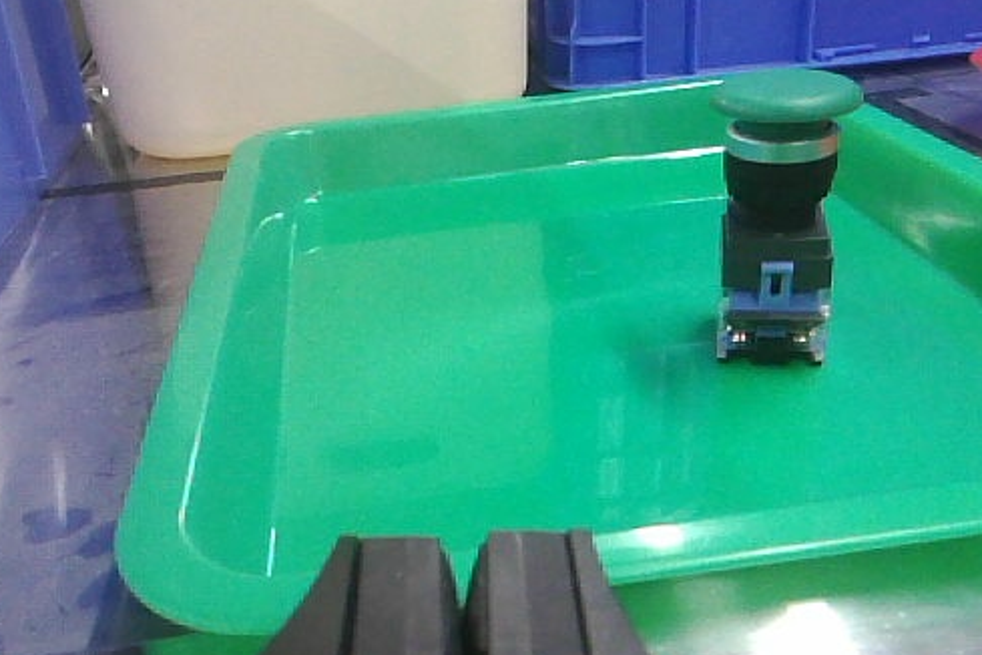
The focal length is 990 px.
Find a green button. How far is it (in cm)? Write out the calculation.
Pixel: (776, 93)
Edge pixels: (713, 96), (862, 96)
Size in the image = 862 - 713 = 149 px
Actual size ≈ 3.7 cm
Distance from the camera = focal length · actual size / size in the image = 990 · 3.7 / 149 = 24.6 cm
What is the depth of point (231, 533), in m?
0.220
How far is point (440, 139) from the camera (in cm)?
45.0
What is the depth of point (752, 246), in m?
0.269
